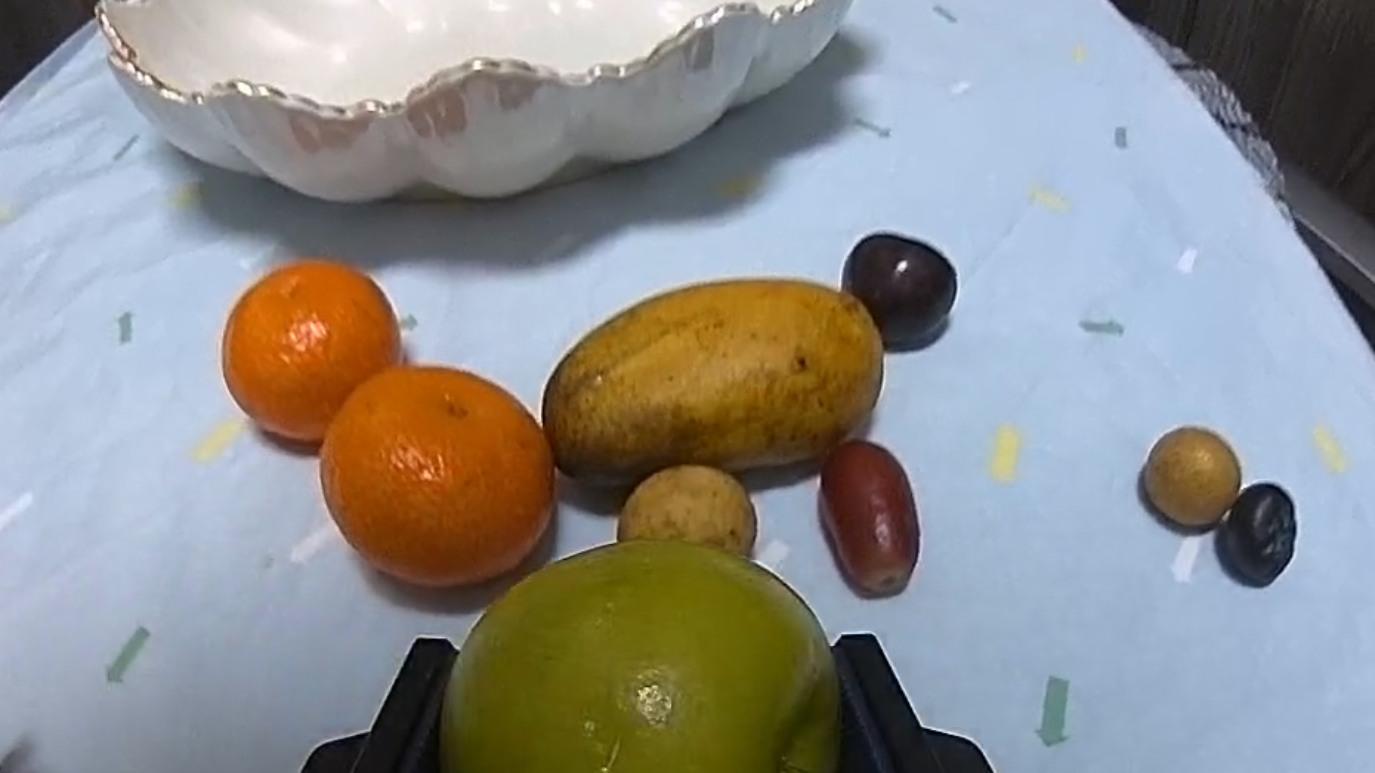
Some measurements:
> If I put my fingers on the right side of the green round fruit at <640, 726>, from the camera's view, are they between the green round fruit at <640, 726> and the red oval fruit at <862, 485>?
yes
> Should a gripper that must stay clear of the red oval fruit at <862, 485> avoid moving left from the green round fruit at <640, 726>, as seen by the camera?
no
